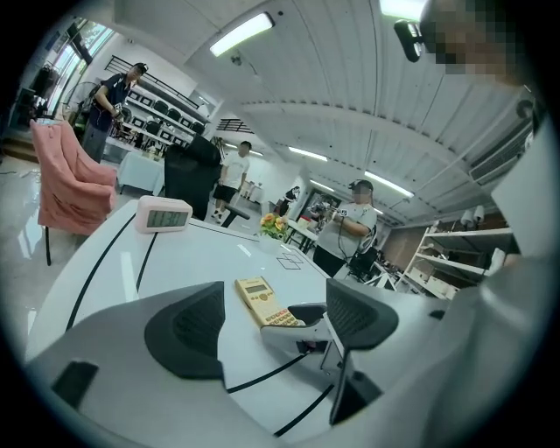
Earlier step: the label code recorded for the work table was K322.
Q1. Guess how far pixel (394, 162) is from the lens.
A1. 7.1 feet.

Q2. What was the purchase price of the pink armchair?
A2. The photo does not show the price of the armchair, so it cannot be determined.

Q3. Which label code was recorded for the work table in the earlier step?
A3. The label code recorded for the work table was K322.

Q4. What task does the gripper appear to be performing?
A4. The gripper appears to be reaching towards the yellow calculator on the table, possibly to pick it up.

Q5. What's the range from the camera to the calculator at (261, 299)?
A5. 0.8 feet.

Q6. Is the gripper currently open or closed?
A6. It is open.

